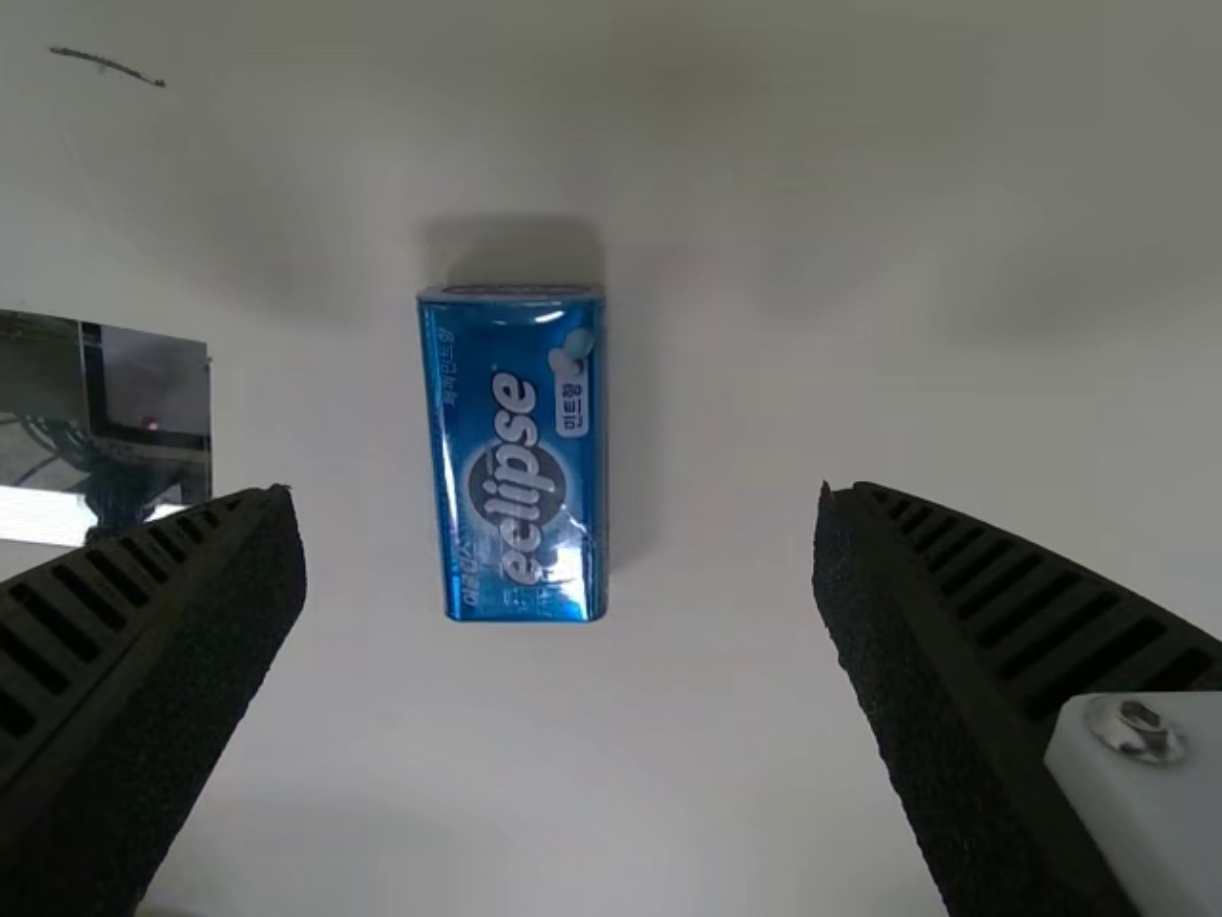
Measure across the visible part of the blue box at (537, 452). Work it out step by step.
True span: about 3.7 cm
Opposite edges: (431, 454), (603, 452)
Apparent span = sqrt((603 - 431)^2 + (454 - 452)^2) = 172 px
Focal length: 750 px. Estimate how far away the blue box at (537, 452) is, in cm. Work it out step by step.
Depth = focal length * true span / apparent span = 750 * 3.7 / 172 = 16.1 cm
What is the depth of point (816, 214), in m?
0.169
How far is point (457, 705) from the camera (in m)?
0.213
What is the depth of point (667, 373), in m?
0.181
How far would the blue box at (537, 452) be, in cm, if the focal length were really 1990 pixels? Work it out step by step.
Depth = focal length * true span / apparent span = 1990 * 3.7 / 172 = 42.8 cm
